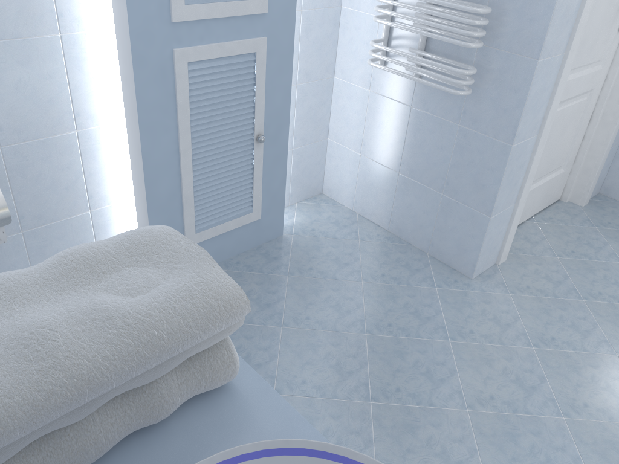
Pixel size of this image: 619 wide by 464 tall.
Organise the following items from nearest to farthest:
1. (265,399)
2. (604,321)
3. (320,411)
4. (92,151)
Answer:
(265,399) < (320,411) < (92,151) < (604,321)

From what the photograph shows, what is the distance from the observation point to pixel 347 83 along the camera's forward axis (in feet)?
8.69

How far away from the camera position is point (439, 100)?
229 centimetres

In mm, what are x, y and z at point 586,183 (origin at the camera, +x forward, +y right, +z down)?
(3099, 1602, -281)

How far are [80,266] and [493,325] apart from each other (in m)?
1.92

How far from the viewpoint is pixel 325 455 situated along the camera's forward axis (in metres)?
0.56

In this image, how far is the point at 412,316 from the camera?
2.23m

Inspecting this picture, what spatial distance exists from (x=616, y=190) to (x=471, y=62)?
67.4 inches

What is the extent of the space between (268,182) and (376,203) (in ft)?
2.10

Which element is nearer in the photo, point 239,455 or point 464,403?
point 239,455

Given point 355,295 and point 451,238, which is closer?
point 355,295

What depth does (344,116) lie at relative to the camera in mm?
2733

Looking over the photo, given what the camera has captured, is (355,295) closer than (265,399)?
No

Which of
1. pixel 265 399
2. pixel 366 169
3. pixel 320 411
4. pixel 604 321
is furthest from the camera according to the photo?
pixel 366 169

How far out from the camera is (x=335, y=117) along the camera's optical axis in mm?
2786

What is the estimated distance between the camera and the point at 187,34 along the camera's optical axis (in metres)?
1.82

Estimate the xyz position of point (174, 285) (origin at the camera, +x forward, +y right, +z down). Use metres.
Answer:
(0.61, -0.15, 0.06)

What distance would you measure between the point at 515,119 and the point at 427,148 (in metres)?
0.44

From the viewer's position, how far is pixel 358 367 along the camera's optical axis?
6.44ft

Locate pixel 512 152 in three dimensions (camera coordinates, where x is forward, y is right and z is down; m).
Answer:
(2.13, 0.81, -0.32)

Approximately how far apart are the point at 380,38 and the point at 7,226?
1.67 metres

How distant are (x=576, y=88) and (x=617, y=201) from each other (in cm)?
101

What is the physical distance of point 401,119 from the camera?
2.47m
